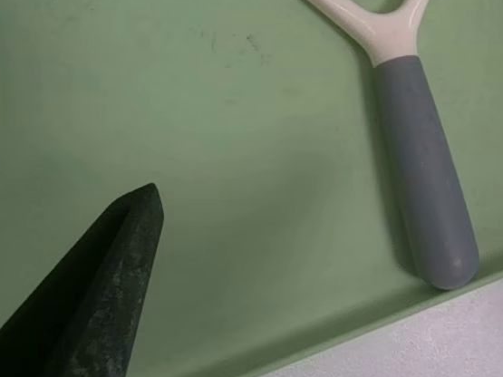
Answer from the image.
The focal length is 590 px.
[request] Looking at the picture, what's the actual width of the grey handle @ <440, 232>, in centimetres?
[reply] 2.2 cm
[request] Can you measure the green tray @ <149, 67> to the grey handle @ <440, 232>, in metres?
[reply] 0.120 m
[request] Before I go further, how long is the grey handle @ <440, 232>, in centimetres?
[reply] 8.5 cm
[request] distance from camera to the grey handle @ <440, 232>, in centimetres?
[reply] 20.9 cm
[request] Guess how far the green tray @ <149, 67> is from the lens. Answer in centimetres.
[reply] 21.1 cm
